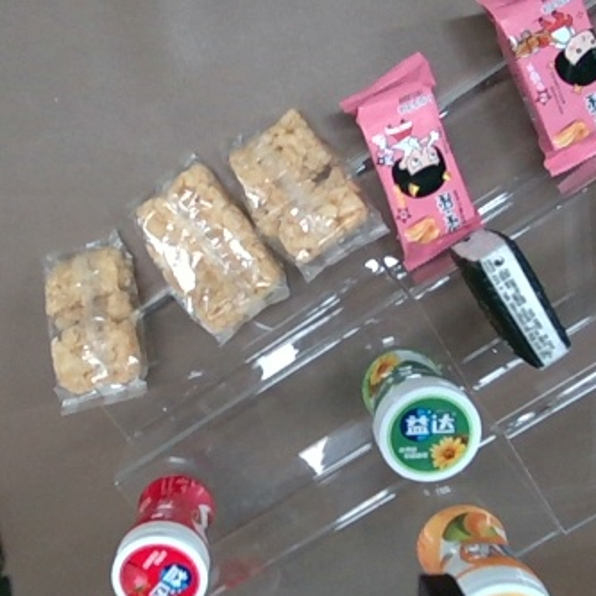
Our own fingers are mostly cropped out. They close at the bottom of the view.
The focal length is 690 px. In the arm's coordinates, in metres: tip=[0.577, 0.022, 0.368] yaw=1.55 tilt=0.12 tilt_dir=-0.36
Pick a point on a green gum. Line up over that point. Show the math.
Green gum: at (426, 426)
Spot straight below the gripper: (271, 310)
Offset right in the picture ≈ 0.087 m
Offset up in the picture ≈ -0.045 m
Picture right, in the arm's axes = (cos(yaw), sin(yaw)) = (cos(1.55), sin(1.55)) = (0.021, 1.000)
Picture up, in the arm's axes = (-sin(yaw), cos(yaw)) = (-1.000, 0.021)
Move = offset right * picture right + offset up * picture up = 0.087 * (0.021, 1.000) + (-0.045) * (-1.000, 0.021) = (0.047, 0.086) m
New position = tip + move = (0.577, 0.022) + (0.047, 0.086) = (0.624, 0.108) m
Distance to move = sqrt(0.047^2 + 0.086^2) = 0.098 m
Lined up before moving (within 0.02 m)? 0.098 >= 0.02, so no
